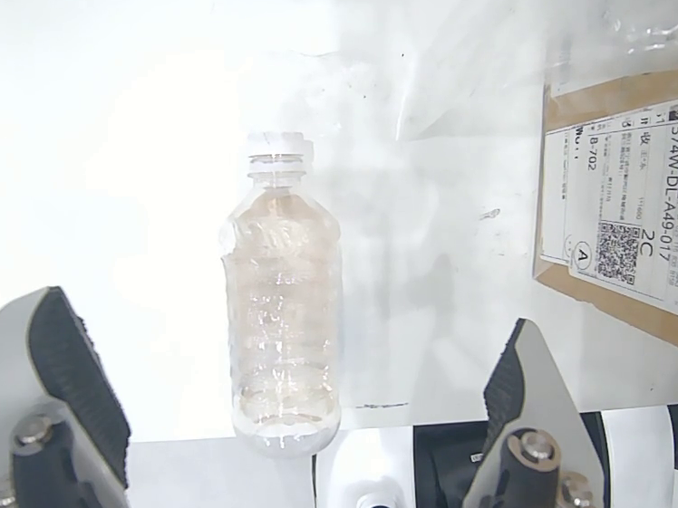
In this image, is the bottle at (280, 239) narrower than 2.7 centimeters? True or false? false
What is the longest measurement of the bottle at (280, 239)? 18.3 centimeters
Give the depth of the bottle at (280, 239) relative to the camera. 23.6 centimeters
